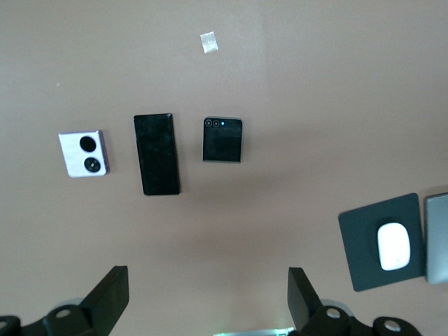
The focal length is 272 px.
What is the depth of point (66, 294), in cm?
61.9
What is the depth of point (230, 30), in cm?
45.5
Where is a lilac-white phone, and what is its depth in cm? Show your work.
Location: (83, 154)
Opposite edges: (79, 132), (88, 177)
Size in pixels = √((88 − 79)² + (177 − 132)²) = 46 px
True size ≈ 8.5 cm
Distance = focal length × true size ÷ size in pixels = 272 × 8.5 ÷ 46 = 50.3 cm
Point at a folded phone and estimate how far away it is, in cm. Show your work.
Location: (223, 139)
Opposite edges: (221, 162), (223, 118)
Size in pixels = √((223 − 221)² + (162 − 118)²) = 44 px
True size ≈ 8.3 cm
Distance = focal length × true size ÷ size in pixels = 272 × 8.3 ÷ 44 = 51.3 cm
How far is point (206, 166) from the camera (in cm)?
52.8
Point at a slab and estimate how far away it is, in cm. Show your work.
Location: (157, 154)
Opposite edges: (152, 114), (162, 194)
Size in pixels = √((162 − 152)² + (194 − 114)²) = 81 px
True size ≈ 15.5 cm
Distance = focal length × true size ÷ size in pixels = 272 × 15.5 ÷ 81 = 52.0 cm
